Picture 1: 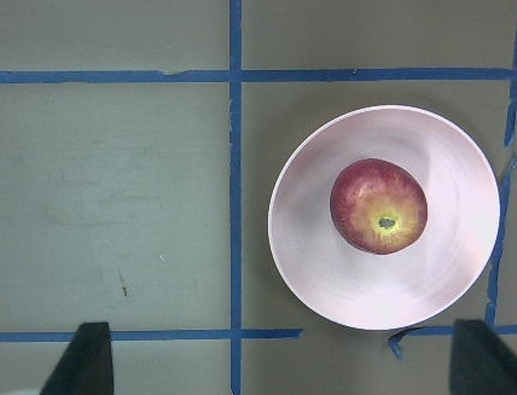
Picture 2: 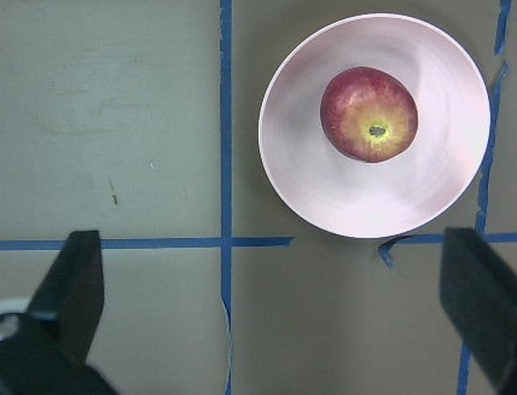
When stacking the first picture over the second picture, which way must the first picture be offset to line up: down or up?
up
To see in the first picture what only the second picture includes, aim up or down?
down
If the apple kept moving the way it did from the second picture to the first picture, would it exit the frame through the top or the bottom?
the bottom
